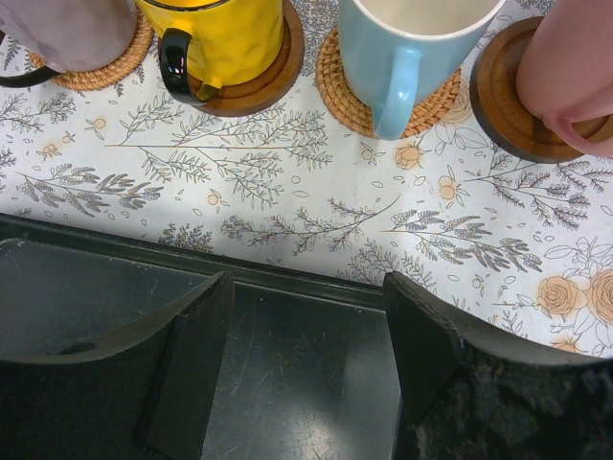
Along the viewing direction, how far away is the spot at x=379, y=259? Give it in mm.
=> 264 mm or so.
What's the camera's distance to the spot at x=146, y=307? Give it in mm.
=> That's 262 mm.
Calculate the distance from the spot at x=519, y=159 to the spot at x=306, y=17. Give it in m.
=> I get 0.194 m.
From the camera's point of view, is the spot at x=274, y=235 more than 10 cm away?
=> Yes.
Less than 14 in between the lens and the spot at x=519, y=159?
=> Yes.
